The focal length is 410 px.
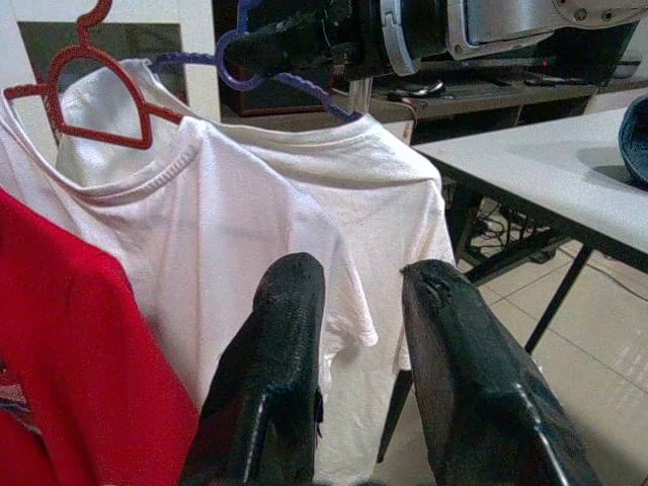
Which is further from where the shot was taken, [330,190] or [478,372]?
[330,190]

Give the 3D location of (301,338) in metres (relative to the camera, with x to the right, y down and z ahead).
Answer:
(-0.004, 0.016, 0.070)

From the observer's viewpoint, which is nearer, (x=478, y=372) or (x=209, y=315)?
(x=478, y=372)

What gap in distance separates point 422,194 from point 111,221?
0.818 feet

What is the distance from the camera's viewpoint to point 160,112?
0.278 meters

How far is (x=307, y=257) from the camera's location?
0.097m

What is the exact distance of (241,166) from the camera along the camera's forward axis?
0.946 ft

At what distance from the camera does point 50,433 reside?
28.7 cm

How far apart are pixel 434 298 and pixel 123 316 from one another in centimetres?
21.3

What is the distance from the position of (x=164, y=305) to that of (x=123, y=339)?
0.341 feet

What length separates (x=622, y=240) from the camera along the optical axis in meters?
0.383

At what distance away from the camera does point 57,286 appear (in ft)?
0.770

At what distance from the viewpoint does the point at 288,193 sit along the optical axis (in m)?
0.291

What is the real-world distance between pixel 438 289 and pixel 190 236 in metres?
0.266

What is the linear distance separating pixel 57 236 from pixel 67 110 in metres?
0.129

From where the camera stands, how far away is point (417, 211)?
35.9 centimetres

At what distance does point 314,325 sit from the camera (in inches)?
2.99

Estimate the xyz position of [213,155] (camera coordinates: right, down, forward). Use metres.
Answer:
(-0.078, -0.059, 0.286)

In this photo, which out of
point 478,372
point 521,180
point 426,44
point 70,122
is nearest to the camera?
point 478,372

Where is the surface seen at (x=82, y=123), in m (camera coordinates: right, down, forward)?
(-0.183, -0.089, 0.309)

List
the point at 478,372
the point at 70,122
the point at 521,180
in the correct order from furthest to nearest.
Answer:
1. the point at 521,180
2. the point at 70,122
3. the point at 478,372

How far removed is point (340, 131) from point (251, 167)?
7.9cm

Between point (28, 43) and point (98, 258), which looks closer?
point (98, 258)
